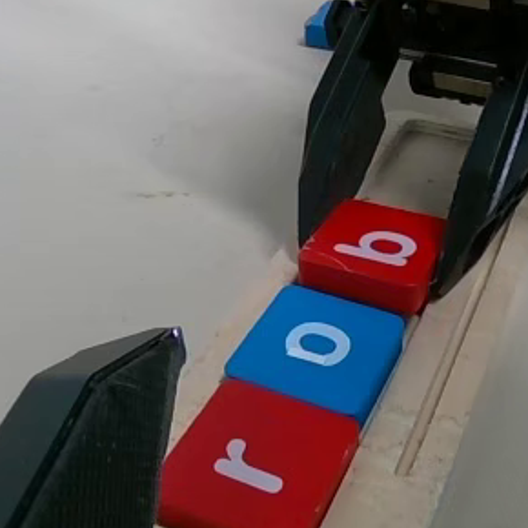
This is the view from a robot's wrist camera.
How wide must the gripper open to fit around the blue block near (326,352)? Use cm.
From the image, the width of the blue block near (326,352) is estimated at 2.8 cm.
